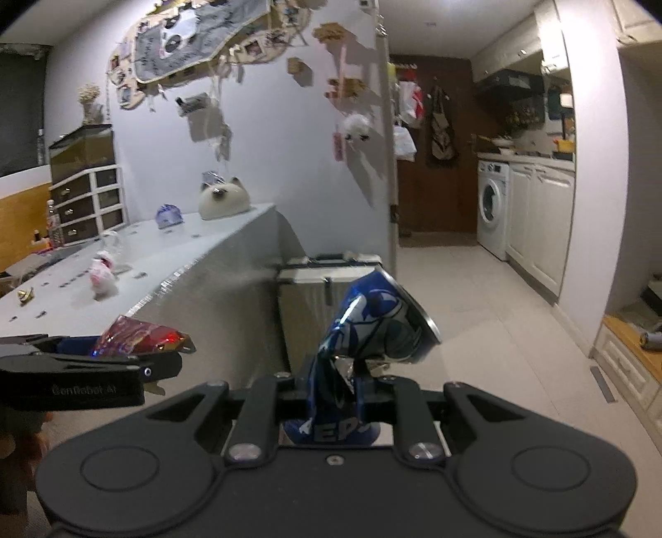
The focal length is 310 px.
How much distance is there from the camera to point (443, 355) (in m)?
1.381

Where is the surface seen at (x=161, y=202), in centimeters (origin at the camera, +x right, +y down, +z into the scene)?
(-74.7, -35.8, 111.7)

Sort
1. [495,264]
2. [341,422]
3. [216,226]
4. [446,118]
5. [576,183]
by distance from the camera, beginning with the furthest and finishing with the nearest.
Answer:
[446,118], [495,264], [576,183], [216,226], [341,422]

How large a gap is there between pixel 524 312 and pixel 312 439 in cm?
190.4

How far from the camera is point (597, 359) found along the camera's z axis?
109.0 cm

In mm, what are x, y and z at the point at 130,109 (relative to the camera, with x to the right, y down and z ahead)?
(-903, -775, 940)

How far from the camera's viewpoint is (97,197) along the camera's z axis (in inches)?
36.85

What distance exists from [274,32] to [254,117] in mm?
347

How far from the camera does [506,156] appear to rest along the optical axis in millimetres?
2023

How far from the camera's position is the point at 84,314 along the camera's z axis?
0.350 metres

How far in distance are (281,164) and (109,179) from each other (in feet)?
2.582

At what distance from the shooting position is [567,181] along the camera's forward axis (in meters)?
1.287

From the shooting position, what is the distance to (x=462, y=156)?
2.766 m

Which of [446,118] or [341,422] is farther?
[446,118]

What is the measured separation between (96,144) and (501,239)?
279.8 centimetres

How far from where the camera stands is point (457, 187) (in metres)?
2.904

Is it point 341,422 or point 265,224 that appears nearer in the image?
point 341,422

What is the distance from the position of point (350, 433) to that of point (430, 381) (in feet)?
4.053

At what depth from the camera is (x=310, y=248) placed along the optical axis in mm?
1147

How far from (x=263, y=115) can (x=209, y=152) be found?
0.843 feet

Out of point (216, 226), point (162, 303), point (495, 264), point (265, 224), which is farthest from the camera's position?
point (495, 264)

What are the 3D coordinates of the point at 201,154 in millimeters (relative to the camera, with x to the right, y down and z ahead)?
(-526, -513, 1028)
